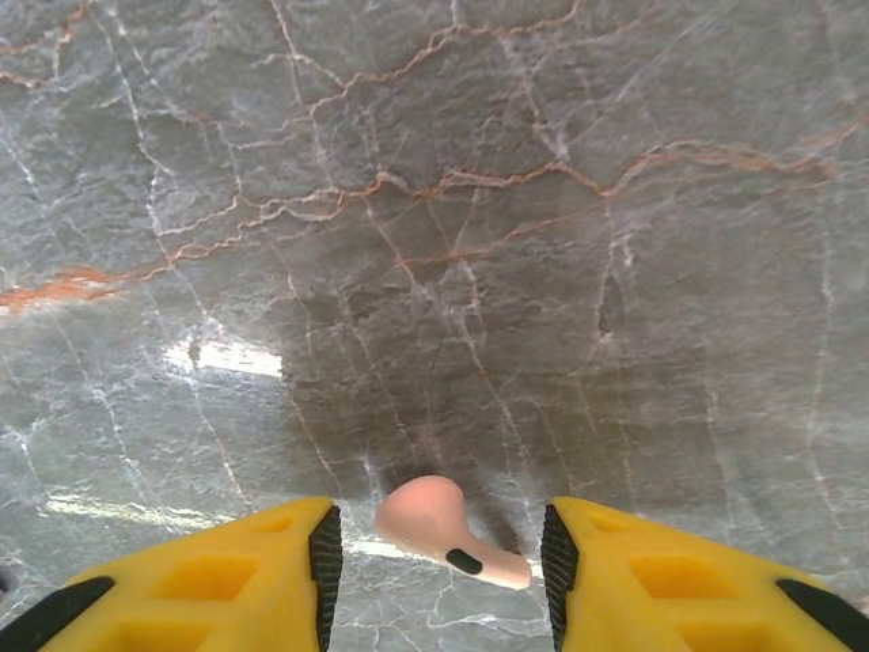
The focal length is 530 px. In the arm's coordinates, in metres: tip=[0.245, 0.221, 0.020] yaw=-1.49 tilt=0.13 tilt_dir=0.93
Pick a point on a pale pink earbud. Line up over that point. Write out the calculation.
Pale pink earbud: at (421, 519)
Where the gripper would land: (442, 521)
Error right in the image ~ -0.004 m
Error up in the image ~ 0.003 m
Image right, in the arm's axes = (cos(yaw), sin(yaw)) = (cos(-1.49), sin(-1.49)) = (0.081, -0.997)
Image up, in the arm's axes = (-sin(yaw), cos(yaw)) = (0.997, 0.081)
Move = error right * image right + error up * image up = -0.004 * (0.081, -0.997) + 0.003 * (0.997, 0.081) = (0.003, 0.004) m
New position = tip + move = (0.245, 0.221) + (0.003, 0.004) = (0.248, 0.225) m
Length of the move = sqrt(0.003**2 + 0.004**2) = 0.005 m
Lined up already (within 0.02 m)? 0.005 < 0.02, so yes
